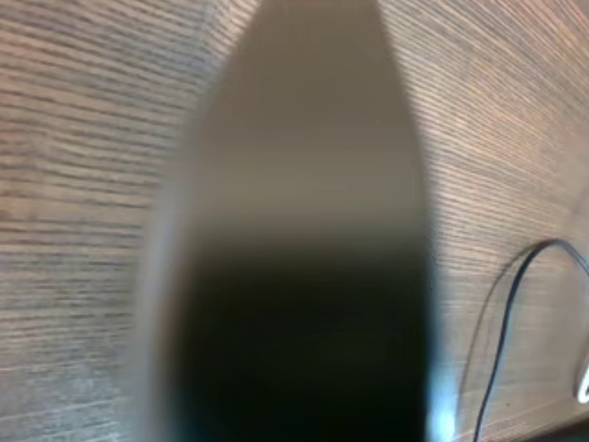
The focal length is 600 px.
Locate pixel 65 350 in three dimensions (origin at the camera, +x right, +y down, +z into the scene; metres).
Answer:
(-0.063, 0.036, 0.166)

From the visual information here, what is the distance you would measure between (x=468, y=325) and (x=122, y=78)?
0.26m

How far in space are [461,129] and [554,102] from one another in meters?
0.09

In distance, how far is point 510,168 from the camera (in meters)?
0.32

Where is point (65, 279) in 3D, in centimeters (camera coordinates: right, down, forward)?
(-6.0, 1.5, 15.9)

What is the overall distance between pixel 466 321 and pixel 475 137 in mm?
116

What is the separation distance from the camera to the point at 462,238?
0.30 meters

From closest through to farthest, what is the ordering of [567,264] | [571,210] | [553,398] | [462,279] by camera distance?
[462,279] → [571,210] → [567,264] → [553,398]

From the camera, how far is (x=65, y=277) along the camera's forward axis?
0.16m

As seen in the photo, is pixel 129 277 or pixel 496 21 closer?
pixel 129 277

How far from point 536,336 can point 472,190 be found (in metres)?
0.20

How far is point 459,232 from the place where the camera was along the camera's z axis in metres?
0.30

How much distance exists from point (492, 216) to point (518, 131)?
1.85 inches

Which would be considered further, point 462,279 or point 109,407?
point 462,279

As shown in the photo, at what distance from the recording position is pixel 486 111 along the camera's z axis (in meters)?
0.28

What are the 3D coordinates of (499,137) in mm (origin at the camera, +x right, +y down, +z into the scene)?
(103, -42, 295)

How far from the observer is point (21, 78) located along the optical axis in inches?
5.32

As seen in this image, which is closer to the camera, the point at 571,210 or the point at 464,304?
the point at 464,304

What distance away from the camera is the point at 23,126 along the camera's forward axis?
0.456 feet

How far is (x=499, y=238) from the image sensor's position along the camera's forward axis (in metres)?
0.34

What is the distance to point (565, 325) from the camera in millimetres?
475

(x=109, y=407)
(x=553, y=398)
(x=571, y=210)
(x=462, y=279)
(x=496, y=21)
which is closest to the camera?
(x=109, y=407)

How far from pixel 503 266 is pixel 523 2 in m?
0.15
